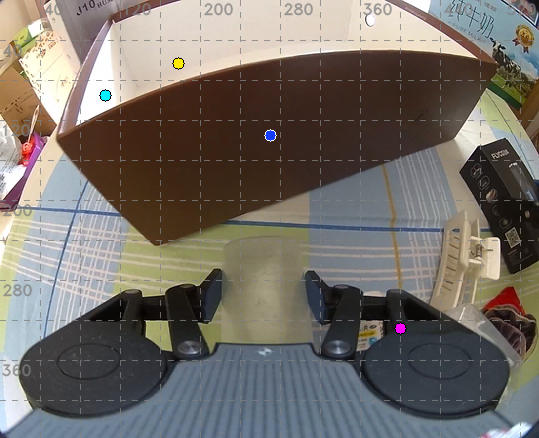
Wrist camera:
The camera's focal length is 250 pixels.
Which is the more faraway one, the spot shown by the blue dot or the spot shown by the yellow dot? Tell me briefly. Probably the spot shown by the yellow dot.
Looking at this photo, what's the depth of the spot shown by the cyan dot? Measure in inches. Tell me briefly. It's 5.6in away.
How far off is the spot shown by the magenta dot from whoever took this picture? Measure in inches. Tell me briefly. It's 2.5in away.
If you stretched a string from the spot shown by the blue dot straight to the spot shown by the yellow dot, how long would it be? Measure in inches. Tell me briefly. Best guess: 9.8in.
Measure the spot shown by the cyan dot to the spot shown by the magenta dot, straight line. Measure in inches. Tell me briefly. Straight line: 8.5in.
